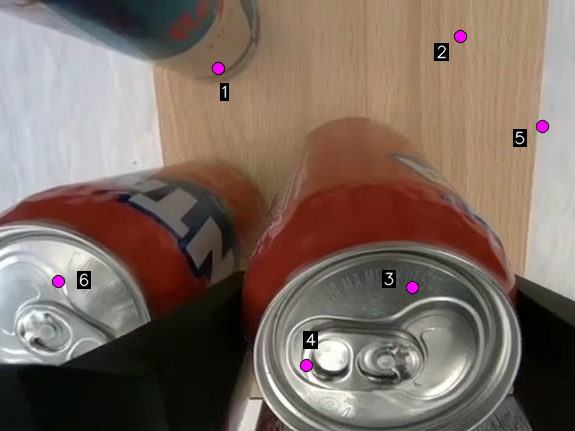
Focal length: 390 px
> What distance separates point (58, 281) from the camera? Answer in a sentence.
It's about 9.4 centimeters away.
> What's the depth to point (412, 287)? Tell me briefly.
Looks like 7.1 centimeters.
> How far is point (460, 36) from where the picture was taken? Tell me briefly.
Maybe 18.2 centimeters.
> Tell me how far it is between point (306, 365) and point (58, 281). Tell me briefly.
Looks like 6.1 centimeters.
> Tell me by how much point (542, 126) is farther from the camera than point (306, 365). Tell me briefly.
Around 14.8 centimeters, I think.
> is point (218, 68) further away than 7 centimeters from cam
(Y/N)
Y.
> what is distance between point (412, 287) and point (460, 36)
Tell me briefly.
Close to 16.2 centimeters.
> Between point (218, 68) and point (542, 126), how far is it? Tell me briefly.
Best guess: 19.4 centimeters.
